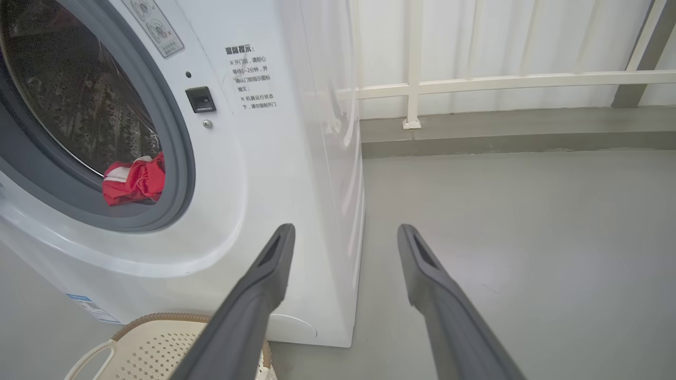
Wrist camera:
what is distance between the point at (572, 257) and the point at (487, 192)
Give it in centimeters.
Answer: about 26.8 centimeters
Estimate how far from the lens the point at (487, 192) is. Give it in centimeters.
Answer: about 77.7 centimeters
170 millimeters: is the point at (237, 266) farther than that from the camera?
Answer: yes
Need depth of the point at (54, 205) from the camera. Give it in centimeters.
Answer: about 35.5 centimeters
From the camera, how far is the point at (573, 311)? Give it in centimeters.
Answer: about 47.1 centimeters
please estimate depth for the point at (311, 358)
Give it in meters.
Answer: about 0.472 meters
